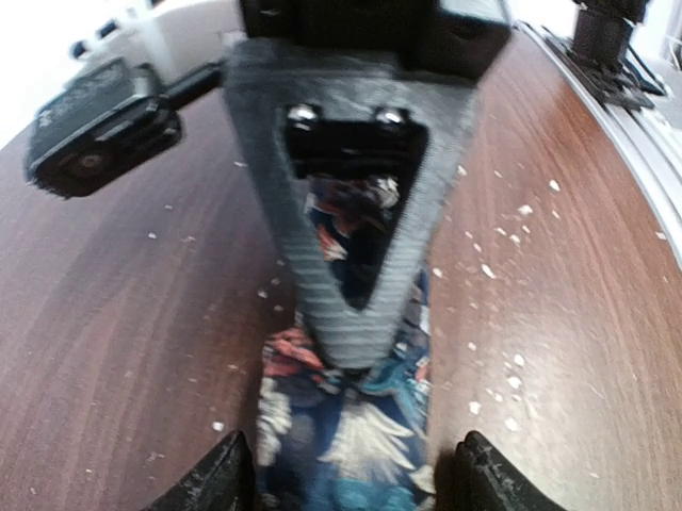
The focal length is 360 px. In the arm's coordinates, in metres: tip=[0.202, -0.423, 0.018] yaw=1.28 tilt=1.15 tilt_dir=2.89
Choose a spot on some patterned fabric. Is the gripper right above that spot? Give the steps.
Patterned fabric: pixel (342, 446)
Going straight down, the gripper lands at: (353, 451)
Offset right in the picture ≈ -0.001 m
Offset up in the picture ≈ -0.002 m
Picture right, in the arm's axes = (cos(yaw), sin(yaw)) = (cos(1.28), sin(1.28)) = (0.287, 0.958)
Picture up, in the arm's axes = (-sin(yaw), cos(yaw)) = (-0.958, 0.287)
Move = offset right × picture right + offset up × picture up = -0.001 × (0.287, 0.958) + (-0.002) × (-0.958, 0.287) = (0.002, -0.002) m
Goal = tip + move = (0.202, -0.423) + (0.002, -0.002) = (0.204, -0.425) m
Distance to move = √(0.002² + (-0.002)²) = 0.003 m
Lined up (within 0.02 m)? 0.003 < 0.02, so yes
